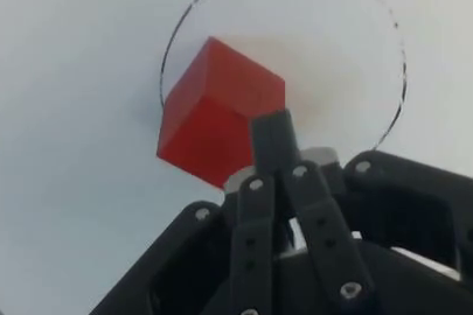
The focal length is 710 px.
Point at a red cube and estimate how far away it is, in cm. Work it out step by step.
Location: (223, 90)
Edges: (185, 171), (250, 60)
Apparent size = sqrt((250 - 185)^2 + (171 - 60)^2) = 129 px
Physical size ≈ 6.7 cm
Depth = focal length * physical size / apparent size = 710 * 6.7 / 129 = 36.9 cm
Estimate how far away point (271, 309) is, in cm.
13.4
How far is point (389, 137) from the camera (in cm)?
40.9
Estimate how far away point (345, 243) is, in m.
0.144
